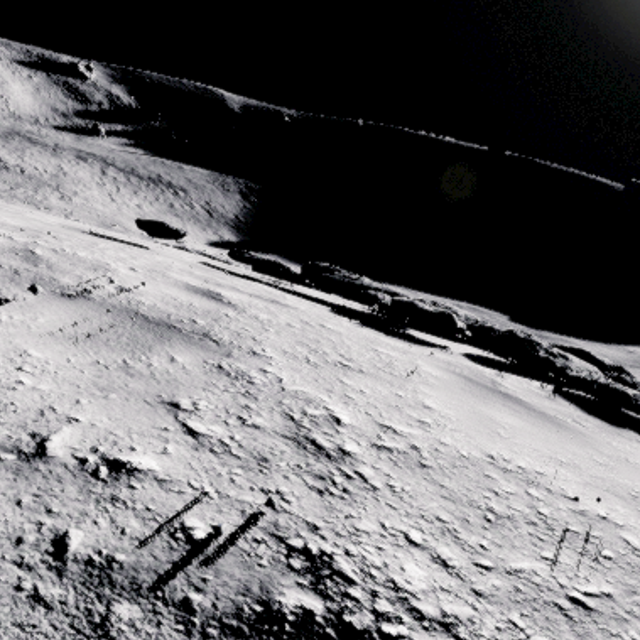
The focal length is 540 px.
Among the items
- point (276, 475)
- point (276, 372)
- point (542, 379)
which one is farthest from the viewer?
point (542, 379)

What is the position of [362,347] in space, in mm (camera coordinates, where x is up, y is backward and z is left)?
(-197, -4251, -350)

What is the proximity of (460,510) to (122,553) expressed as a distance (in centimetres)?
124

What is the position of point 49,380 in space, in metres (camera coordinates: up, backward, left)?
(-0.22, -2.25, 1.03)

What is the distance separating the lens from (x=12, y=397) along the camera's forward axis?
6.76 ft

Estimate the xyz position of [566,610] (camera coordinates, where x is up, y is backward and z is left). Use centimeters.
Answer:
(-90, -173, -78)

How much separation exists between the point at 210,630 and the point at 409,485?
1079 mm

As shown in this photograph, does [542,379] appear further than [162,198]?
No

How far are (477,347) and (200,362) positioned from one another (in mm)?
6492

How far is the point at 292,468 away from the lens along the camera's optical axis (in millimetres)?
2107

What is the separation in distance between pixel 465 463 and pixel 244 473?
112 centimetres

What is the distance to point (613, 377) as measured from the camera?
8.61m

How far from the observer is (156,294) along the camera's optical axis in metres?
3.83

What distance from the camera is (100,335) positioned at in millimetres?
2845

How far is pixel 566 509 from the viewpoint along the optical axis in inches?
94.6

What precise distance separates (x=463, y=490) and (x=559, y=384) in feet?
14.3

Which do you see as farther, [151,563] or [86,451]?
[86,451]

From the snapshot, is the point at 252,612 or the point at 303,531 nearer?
the point at 252,612

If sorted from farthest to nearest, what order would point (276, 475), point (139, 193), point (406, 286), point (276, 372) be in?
point (139, 193)
point (406, 286)
point (276, 372)
point (276, 475)

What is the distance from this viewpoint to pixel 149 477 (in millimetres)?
1825

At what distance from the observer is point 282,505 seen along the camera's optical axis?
1865mm

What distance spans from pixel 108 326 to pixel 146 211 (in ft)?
224

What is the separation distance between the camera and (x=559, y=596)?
1784 millimetres
